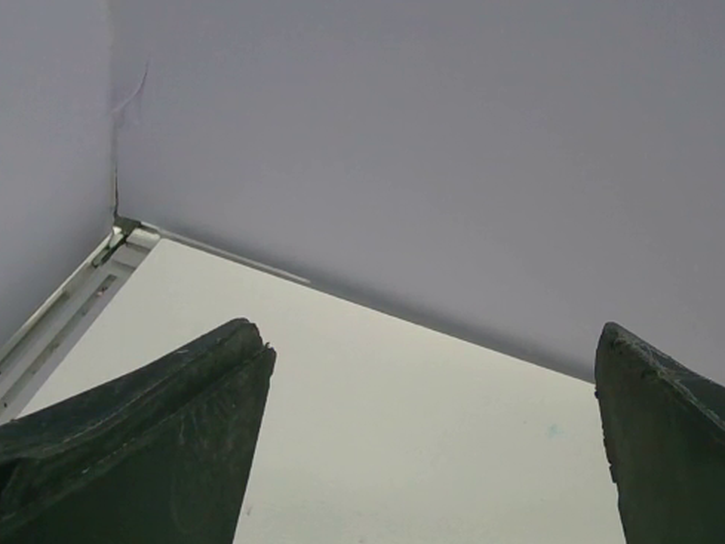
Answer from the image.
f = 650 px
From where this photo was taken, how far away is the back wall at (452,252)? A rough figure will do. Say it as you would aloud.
Twenty-four inches.

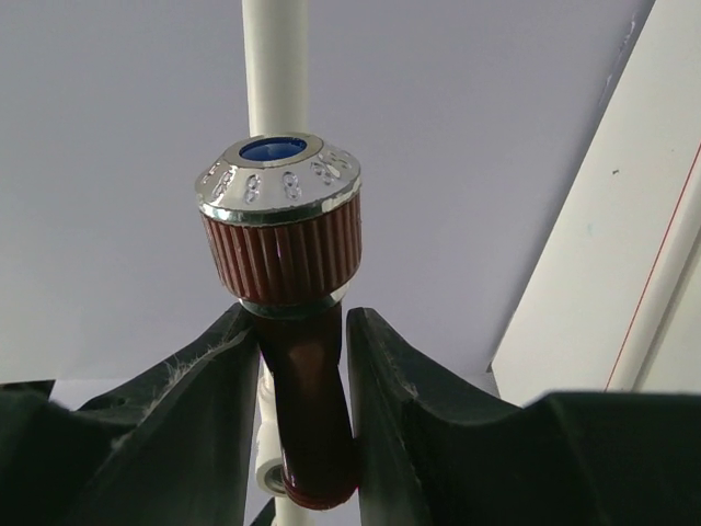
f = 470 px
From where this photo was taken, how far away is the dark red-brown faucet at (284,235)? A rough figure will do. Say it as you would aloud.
Three inches.

